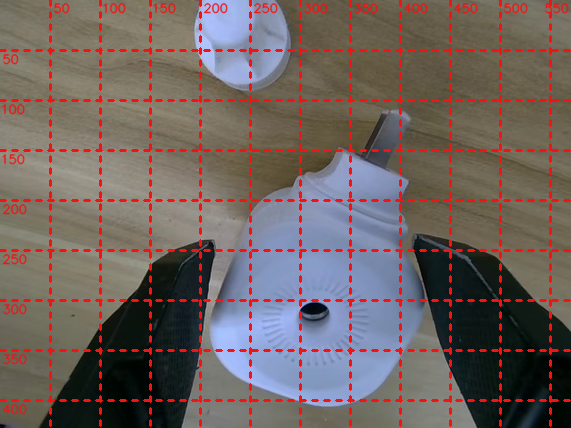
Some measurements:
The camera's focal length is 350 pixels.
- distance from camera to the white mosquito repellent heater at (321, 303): 9.1 centimeters.
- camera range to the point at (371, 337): 9.0 centimeters.
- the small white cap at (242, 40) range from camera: 8.5 centimeters.
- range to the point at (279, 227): 8.8 centimeters.
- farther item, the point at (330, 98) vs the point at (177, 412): The point at (330, 98).
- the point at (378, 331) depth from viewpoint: 8.9 centimeters.
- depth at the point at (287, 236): 8.6 centimeters.
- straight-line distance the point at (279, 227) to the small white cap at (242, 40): 4.6 centimeters.
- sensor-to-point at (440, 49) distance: 10.6 centimeters.
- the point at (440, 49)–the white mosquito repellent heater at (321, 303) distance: 8.4 centimeters.
